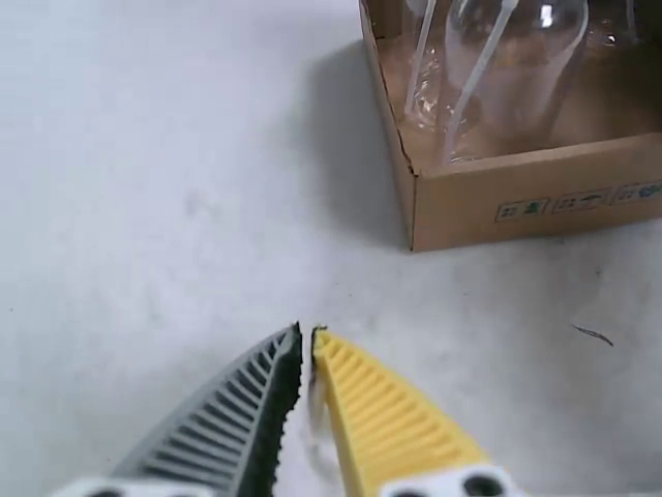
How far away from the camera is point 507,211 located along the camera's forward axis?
0.18 metres

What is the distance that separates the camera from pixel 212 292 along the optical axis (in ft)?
0.66

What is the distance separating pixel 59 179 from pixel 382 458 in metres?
0.23

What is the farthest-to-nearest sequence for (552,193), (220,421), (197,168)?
(197,168) > (552,193) > (220,421)

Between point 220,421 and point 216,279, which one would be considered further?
point 216,279

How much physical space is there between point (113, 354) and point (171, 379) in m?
0.03

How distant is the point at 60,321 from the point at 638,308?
233 millimetres

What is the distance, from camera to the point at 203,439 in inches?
3.55

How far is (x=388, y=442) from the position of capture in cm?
9.2

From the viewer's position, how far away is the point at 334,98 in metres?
0.25

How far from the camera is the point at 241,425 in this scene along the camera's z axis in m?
0.09

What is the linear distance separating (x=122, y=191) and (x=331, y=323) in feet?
0.43

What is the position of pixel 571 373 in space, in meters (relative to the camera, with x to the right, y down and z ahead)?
(0.085, 0.043, 0.166)

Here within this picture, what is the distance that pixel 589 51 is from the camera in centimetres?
24.7

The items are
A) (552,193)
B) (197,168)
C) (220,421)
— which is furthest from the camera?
(197,168)

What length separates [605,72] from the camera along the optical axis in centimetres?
23.8

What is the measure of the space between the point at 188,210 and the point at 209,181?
1.8 centimetres

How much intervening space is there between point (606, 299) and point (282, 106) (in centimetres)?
17.8

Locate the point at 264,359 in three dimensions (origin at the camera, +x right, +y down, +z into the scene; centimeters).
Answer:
(-1.7, 2.8, 11.8)

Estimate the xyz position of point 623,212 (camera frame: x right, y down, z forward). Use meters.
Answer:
(0.114, -0.015, 0.183)

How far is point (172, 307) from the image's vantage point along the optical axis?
0.20 metres

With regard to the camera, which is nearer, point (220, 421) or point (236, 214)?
point (220, 421)

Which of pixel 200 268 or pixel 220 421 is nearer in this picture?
pixel 220 421
